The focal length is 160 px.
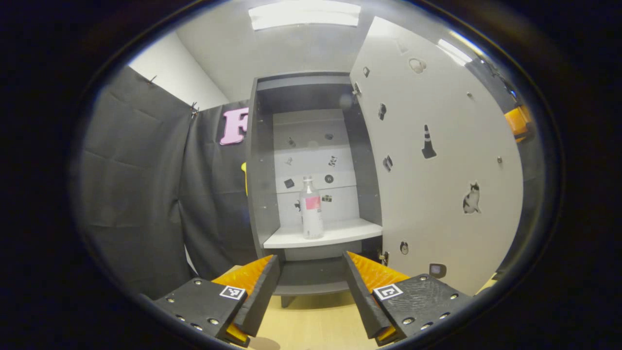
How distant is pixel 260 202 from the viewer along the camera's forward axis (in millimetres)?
457

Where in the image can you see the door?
(438, 160)

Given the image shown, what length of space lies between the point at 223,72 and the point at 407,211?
3.014m

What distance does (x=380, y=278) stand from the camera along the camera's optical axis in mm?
83

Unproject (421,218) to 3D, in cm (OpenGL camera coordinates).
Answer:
(21.5, -8.9, -23.4)

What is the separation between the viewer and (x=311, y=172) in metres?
0.738

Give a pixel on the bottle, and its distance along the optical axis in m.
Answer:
(311, 208), 0.440 m

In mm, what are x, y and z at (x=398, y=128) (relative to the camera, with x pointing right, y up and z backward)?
(193, 122, -286)

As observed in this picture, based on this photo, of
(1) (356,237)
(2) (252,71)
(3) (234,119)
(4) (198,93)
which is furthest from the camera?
(2) (252,71)

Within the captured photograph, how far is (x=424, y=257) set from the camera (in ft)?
0.659

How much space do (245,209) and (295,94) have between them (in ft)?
2.564

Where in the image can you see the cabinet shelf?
(323, 233)

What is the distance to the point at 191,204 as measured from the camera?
0.844 meters

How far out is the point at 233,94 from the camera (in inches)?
95.35

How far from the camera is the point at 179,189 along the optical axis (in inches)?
33.14

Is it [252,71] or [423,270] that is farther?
[252,71]

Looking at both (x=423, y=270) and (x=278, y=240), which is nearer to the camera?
(x=423, y=270)

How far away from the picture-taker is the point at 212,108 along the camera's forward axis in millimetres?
1072

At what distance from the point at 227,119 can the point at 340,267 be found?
1.327 metres

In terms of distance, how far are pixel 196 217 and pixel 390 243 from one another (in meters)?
1.127
